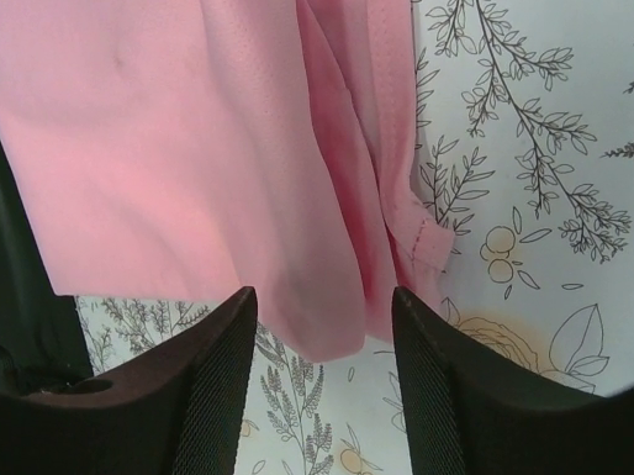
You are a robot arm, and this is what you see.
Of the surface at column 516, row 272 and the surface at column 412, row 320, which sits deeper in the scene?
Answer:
The surface at column 516, row 272
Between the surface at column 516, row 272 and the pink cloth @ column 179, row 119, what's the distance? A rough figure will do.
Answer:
128 mm
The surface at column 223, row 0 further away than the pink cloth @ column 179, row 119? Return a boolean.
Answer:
False
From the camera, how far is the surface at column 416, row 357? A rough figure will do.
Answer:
108 mm
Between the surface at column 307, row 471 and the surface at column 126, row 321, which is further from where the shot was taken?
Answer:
The surface at column 126, row 321
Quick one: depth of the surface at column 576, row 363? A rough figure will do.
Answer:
152 mm
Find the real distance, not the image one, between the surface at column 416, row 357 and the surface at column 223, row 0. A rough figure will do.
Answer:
92 mm
